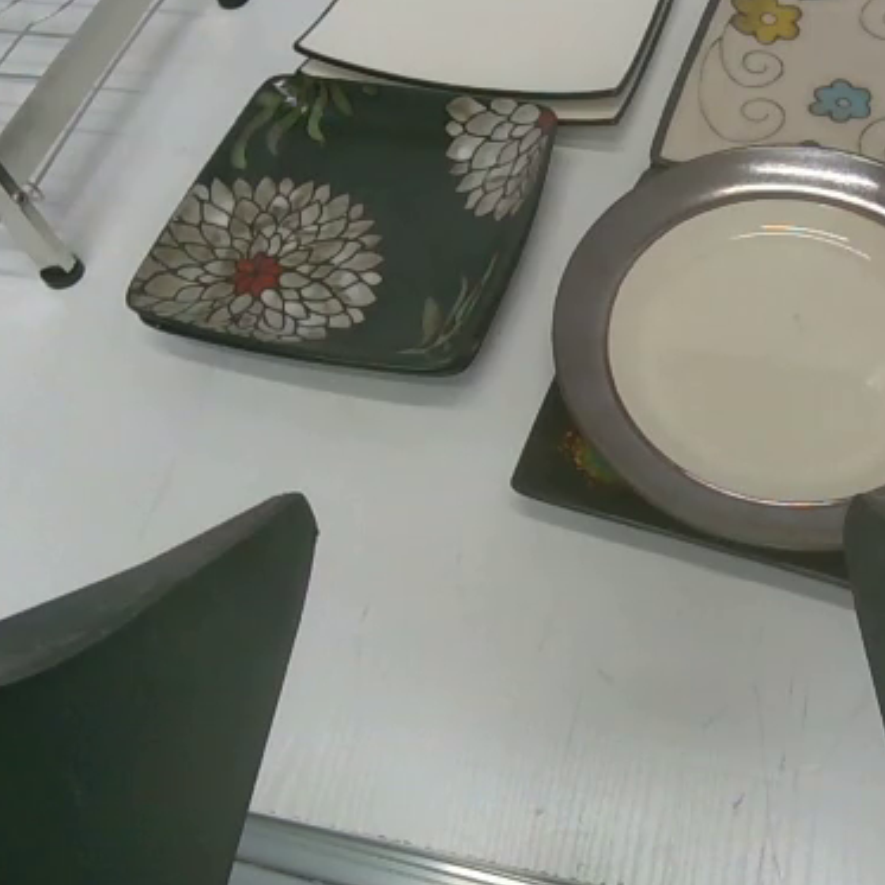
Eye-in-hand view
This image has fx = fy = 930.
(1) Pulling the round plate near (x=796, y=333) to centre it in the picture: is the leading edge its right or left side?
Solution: left
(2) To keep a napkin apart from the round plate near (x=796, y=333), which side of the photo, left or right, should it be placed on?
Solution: left
